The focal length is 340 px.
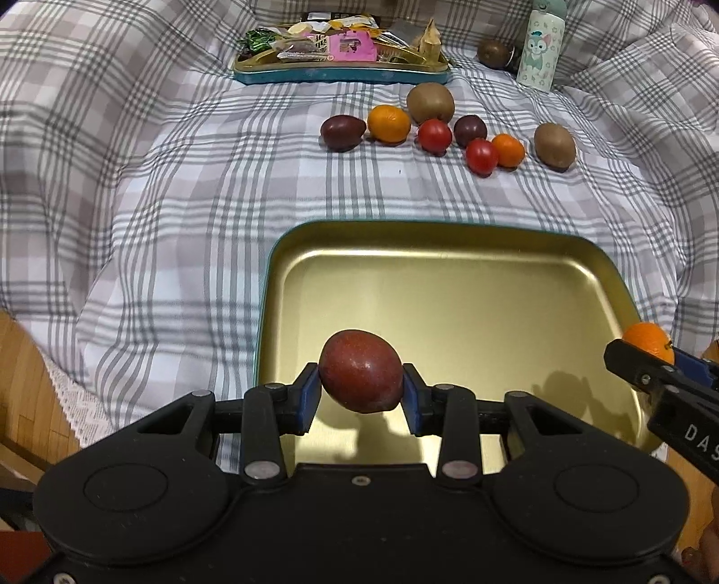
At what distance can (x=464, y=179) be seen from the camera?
30.2 centimetres

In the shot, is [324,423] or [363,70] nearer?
[324,423]

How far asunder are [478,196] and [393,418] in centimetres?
21.0

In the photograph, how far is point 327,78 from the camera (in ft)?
1.229

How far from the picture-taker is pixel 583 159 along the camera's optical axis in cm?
34.9

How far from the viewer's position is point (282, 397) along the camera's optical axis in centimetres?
10.5

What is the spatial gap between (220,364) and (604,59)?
0.748 meters

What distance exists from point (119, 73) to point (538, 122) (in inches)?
21.37

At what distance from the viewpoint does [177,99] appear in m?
0.341

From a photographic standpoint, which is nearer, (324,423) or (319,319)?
(324,423)

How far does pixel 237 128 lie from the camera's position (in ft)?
1.018

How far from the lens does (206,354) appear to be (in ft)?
0.753

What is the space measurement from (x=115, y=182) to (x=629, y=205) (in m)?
0.641

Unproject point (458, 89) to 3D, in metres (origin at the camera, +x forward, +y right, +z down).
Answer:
(0.377, 0.128, -0.274)

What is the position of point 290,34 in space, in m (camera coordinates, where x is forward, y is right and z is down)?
(0.386, -0.108, -0.389)

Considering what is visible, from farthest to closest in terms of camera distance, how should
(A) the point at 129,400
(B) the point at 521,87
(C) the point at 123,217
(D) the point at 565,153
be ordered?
1. (B) the point at 521,87
2. (D) the point at 565,153
3. (C) the point at 123,217
4. (A) the point at 129,400

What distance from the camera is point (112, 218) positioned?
26.7cm

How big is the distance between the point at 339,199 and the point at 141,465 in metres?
0.252

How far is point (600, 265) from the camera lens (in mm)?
269

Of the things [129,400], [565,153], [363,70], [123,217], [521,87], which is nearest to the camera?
[129,400]

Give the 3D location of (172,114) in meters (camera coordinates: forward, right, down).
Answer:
(0.340, -0.248, -0.234)

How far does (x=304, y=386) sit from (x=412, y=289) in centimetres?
16.0

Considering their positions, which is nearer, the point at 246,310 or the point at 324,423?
the point at 324,423
